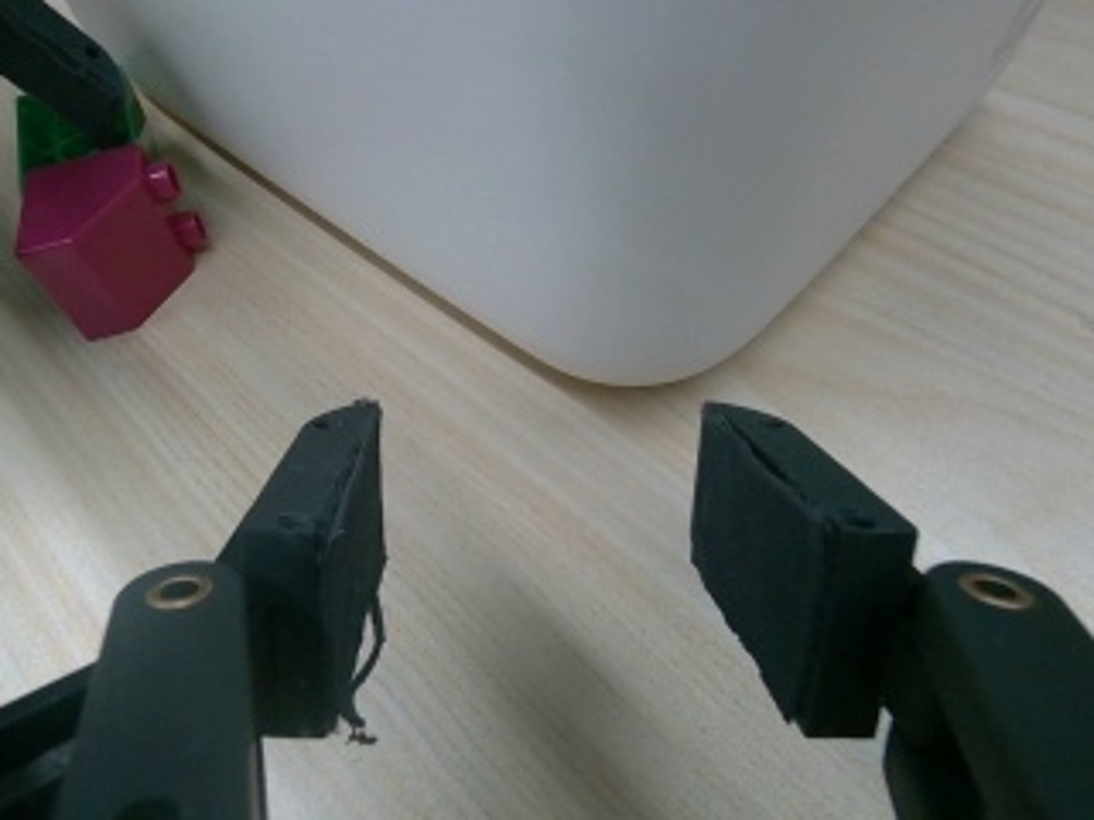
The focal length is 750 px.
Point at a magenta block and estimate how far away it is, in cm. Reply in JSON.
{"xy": [107, 244], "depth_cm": 17.5}
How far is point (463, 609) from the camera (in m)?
0.142
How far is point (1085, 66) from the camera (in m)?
0.207
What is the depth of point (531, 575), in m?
0.144
